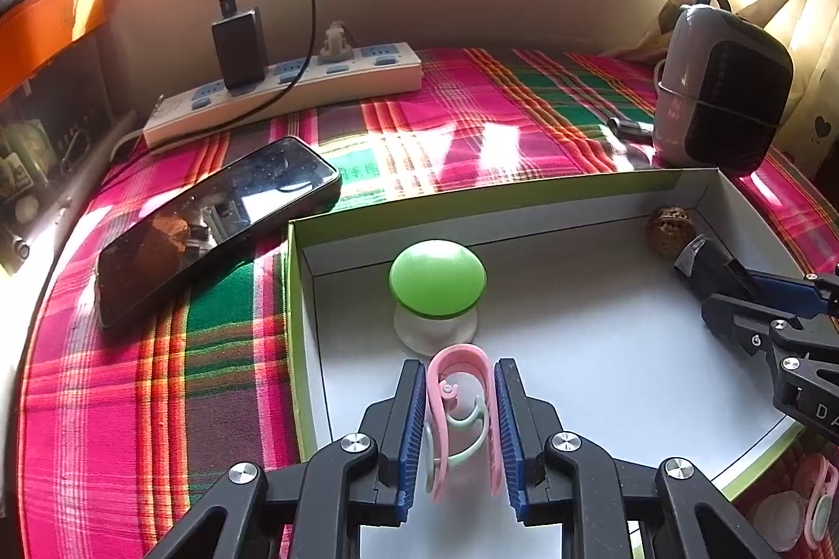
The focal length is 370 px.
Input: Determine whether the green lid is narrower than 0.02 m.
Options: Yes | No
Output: No
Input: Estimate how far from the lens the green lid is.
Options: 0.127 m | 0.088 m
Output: 0.127 m
